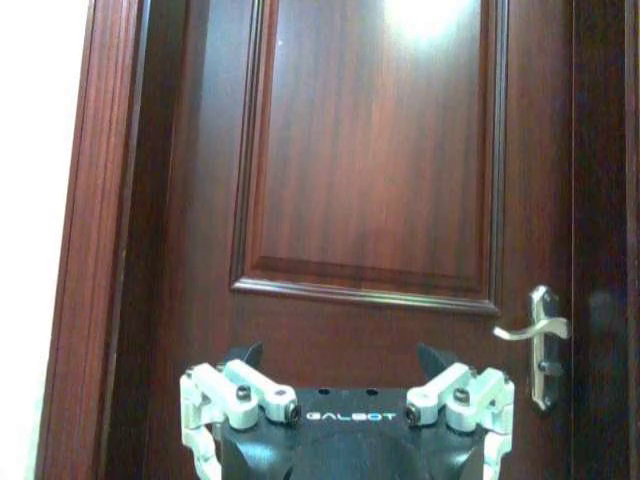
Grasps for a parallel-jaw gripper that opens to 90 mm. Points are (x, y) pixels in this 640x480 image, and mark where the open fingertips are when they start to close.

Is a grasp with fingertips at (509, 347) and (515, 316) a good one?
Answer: Yes

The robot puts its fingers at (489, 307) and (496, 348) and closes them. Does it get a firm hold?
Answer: No

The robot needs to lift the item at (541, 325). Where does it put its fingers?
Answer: [[521, 313], [523, 342]]

